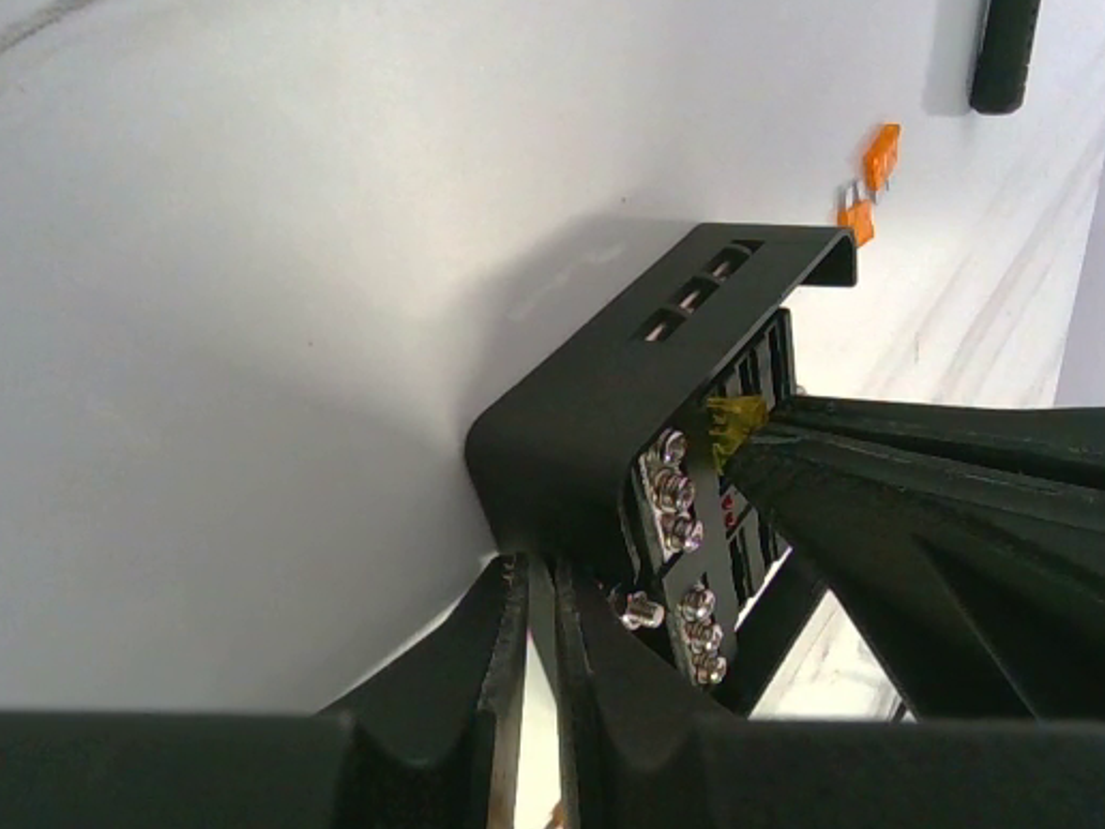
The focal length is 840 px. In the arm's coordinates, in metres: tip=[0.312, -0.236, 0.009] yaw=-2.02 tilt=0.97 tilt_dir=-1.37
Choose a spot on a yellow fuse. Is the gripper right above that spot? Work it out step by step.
Yellow fuse: at (739, 416)
Where the gripper would land: (503, 565)
Error right in the image ≈ 0.036 m
Error up in the image ≈ 0.024 m
Image right, in the arm's axes = (cos(yaw), sin(yaw)) = (cos(-2.02), sin(-2.02)) = (-0.434, -0.901)
Image up, in the arm's axes = (-sin(yaw), cos(yaw)) = (0.901, -0.434)
Move = error right · image right + error up · image up = 0.036 · (-0.434, -0.901) + 0.024 · (0.901, -0.434) = (0.006, -0.043) m
Goal = tip + move = (0.312, -0.236) + (0.006, -0.043) = (0.318, -0.279) m
Length of the move = √(0.006² + (-0.043)²) = 0.043 m
Lined up (within 0.02 m)? 0.043 ≥ 0.02, so no
